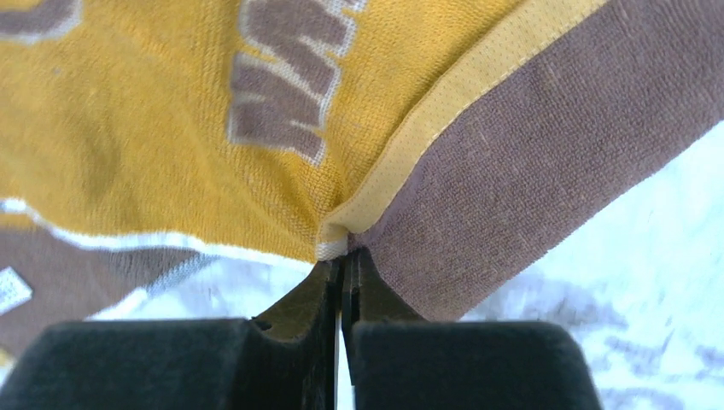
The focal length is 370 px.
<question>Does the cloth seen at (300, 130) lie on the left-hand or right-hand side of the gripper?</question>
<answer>left</answer>
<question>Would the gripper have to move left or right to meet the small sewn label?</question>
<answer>left</answer>
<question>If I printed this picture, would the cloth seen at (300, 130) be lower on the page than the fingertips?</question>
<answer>no</answer>
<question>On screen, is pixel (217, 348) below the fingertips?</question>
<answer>yes</answer>
